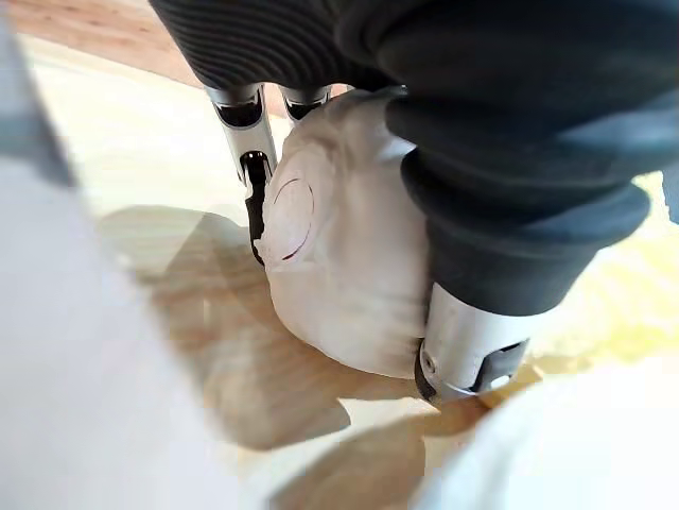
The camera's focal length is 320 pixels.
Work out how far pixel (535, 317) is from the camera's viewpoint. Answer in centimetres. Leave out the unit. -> 8.0
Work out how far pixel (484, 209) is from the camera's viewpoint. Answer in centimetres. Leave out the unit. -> 6.3
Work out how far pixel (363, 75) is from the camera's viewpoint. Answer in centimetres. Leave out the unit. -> 8.9
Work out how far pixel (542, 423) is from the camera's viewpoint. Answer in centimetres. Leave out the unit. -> 14.7
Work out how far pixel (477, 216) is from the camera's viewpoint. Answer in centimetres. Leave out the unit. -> 6.3
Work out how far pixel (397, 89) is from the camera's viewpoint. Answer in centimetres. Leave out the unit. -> 9.3
